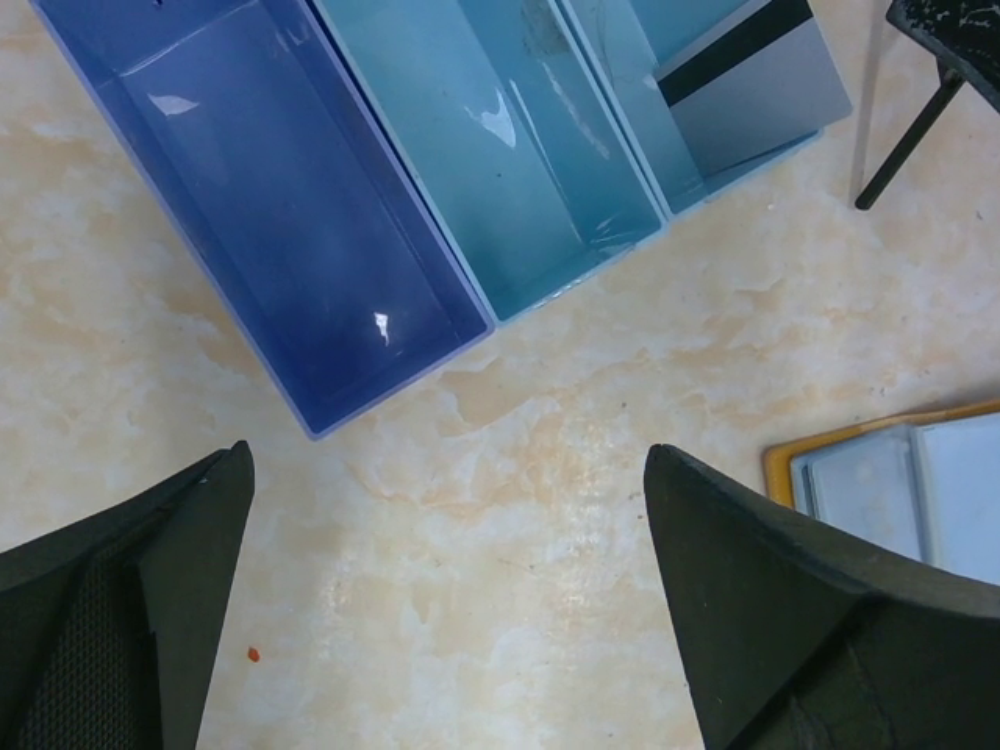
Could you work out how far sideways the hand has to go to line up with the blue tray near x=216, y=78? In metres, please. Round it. Compared with the fingertips, the blue tray near x=216, y=78 sits off to the side by 0.10 meters left.
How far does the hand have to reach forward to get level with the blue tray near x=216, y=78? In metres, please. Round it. The along-axis distance from the fingertips to the blue tray near x=216, y=78 works out to 0.19 meters.
